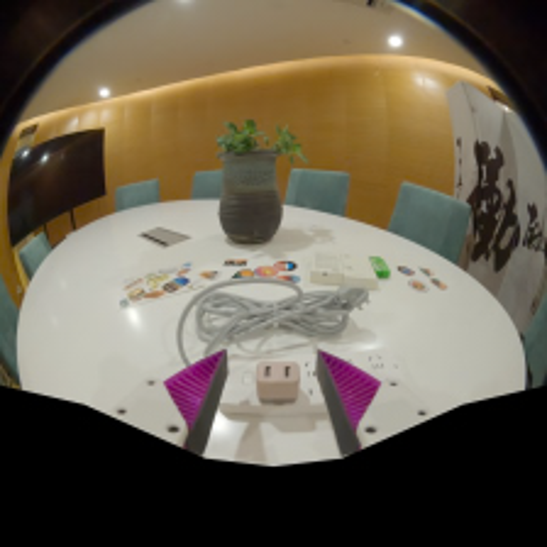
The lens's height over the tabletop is 23.8 cm.
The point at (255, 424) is 0.0 cm above the tabletop.
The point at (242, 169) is 22.7 cm above the tabletop.
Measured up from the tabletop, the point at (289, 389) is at 5.6 cm.
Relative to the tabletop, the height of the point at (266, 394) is 4.8 cm.
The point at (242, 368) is 2.9 cm above the tabletop.
